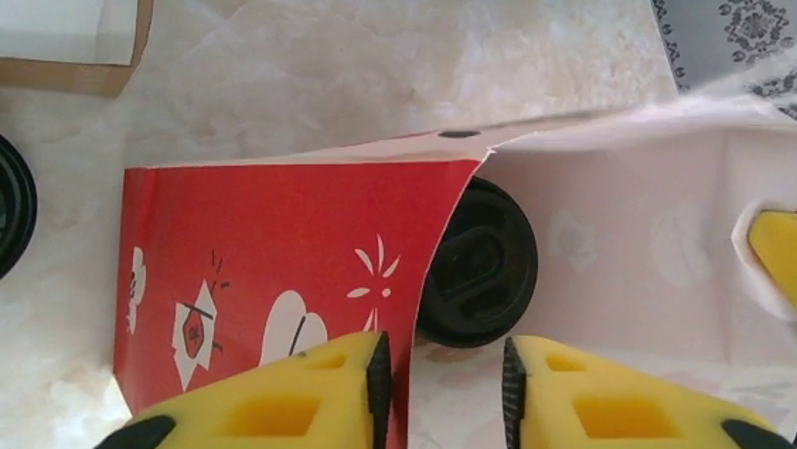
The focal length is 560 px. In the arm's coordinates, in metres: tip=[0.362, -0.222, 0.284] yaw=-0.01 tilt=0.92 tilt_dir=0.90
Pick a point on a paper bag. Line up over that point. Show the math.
Paper bag: pixel (256, 259)
Going straight down, the gripper lands at: (295, 333)
Offset right in the image ≈ -0.006 m
Offset up in the image ≈ 0.019 m
Image right, in the arm's axes = (cos(yaw), sin(yaw)) = (cos(-0.01), sin(-0.01)) = (1.000, -0.010)
Image up, in the arm's axes = (-sin(yaw), cos(yaw)) = (0.010, 1.000)
Move = offset right × image right + offset up × image up = -0.006 × (1.000, -0.010) + 0.019 × (0.010, 1.000) = (-0.006, 0.019) m
New position = tip + move = (0.362, -0.222) + (-0.006, 0.019) = (0.356, -0.203) m
Distance to move = √((-0.006)² + 0.019²) = 0.01992 m
Lined up to begin with (within 0.02 m)? 0.01992 < 0.02, so yes
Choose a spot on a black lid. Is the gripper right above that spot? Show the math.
Black lid: pixel (26, 199)
Going straight down, the gripper lands at: (295, 333)
Offset right in the image ≈ -0.056 m
Offset up in the image ≈ 0.048 m
Image right, in the arm's axes = (cos(yaw), sin(yaw)) = (cos(-0.01), sin(-0.01)) = (1.000, -0.010)
Image up, in the arm's axes = (-sin(yaw), cos(yaw)) = (0.010, 1.000)
Move = offset right × image right + offset up × image up = -0.056 × (1.000, -0.010) + 0.048 × (0.010, 1.000) = (-0.056, 0.049) m
New position = tip + move = (0.362, -0.222) + (-0.056, 0.049) = (0.306, -0.173) m
Distance to move = √((-0.056)² + 0.049²) = 0.074 m
Lined up (within 0.02 m)? 0.074 ≥ 0.02, so no
